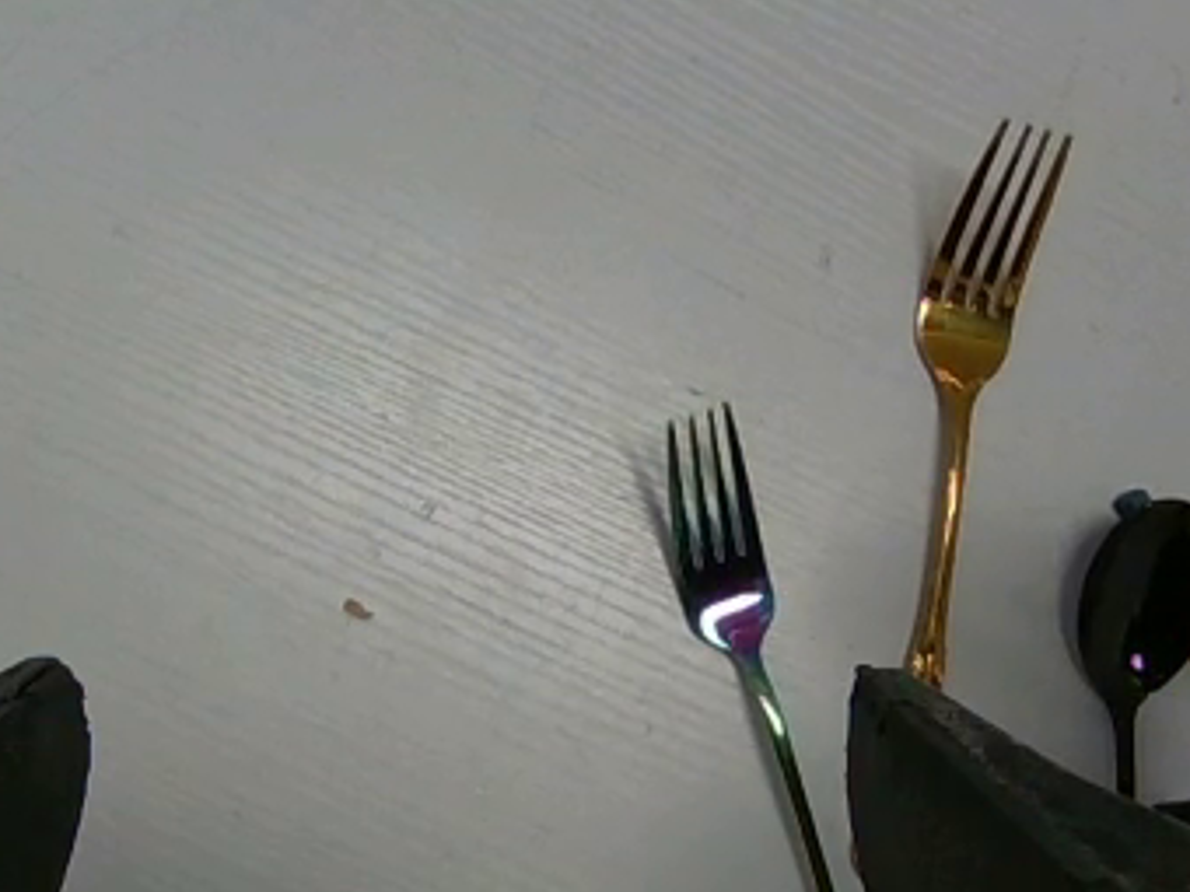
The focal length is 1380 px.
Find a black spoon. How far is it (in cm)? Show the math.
Location: (1153, 571)
Edge pixels: (1079, 612), (1187, 662)
Apparent span = √((1187 - 1079)² + (662 - 612)²) = 119 px
Actual span ≈ 2.9 cm
Distance = focal length × actual span / apparent span = 1380 × 2.9 / 119 = 33.6 cm
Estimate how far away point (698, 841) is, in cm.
33.7
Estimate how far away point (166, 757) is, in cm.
31.5
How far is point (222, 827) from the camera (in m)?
0.316
